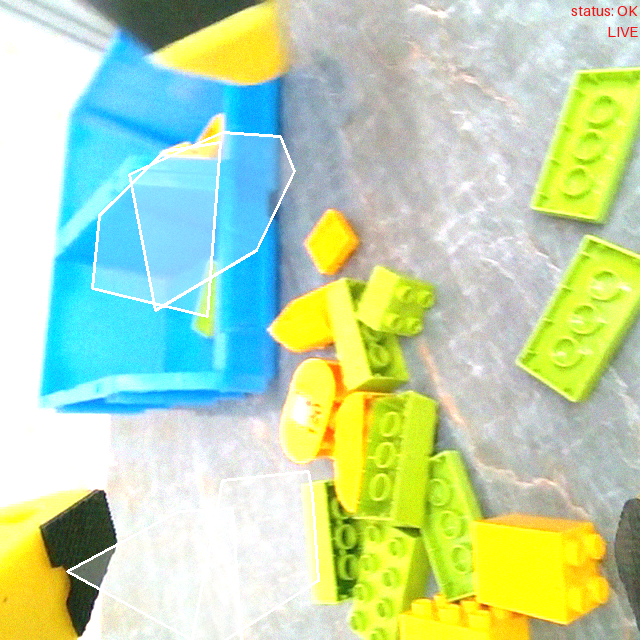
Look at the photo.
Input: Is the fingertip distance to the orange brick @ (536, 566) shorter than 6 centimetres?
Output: Nope.
